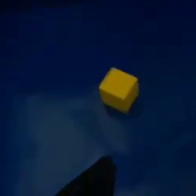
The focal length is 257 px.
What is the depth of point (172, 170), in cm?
24.7
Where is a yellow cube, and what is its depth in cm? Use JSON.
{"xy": [118, 88], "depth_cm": 25.6}
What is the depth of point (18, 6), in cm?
32.1
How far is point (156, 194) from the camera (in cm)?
23.8
